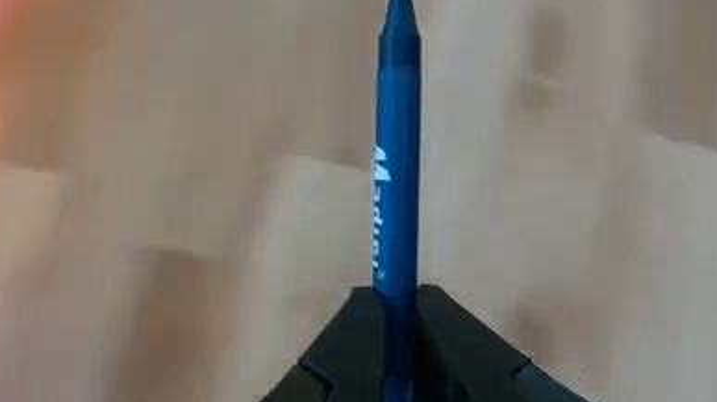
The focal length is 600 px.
Which of the two, the spot at pixel (510,180) or the blue crayon at (395,136), is further from the camera? Format: JSON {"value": "spot at pixel (510,180)"}
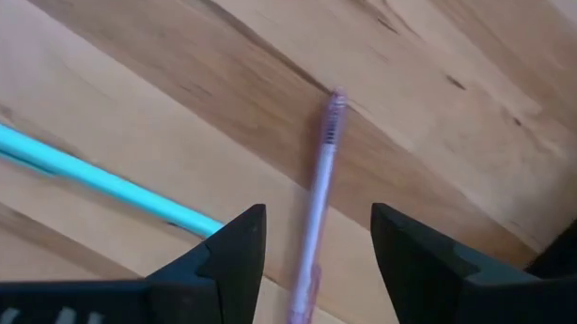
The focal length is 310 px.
Which of the two, the spot at pixel (202,250) or the spot at pixel (572,51), is further from the camera? Format: JSON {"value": "spot at pixel (572,51)"}
